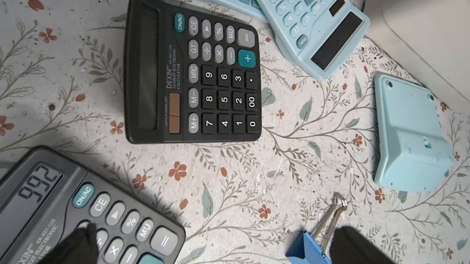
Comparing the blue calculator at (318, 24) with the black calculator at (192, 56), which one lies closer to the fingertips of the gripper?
the black calculator
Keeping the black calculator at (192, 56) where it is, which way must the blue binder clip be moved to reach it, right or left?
left
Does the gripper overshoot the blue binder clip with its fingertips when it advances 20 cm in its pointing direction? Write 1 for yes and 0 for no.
1
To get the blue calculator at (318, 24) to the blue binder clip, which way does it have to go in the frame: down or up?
down
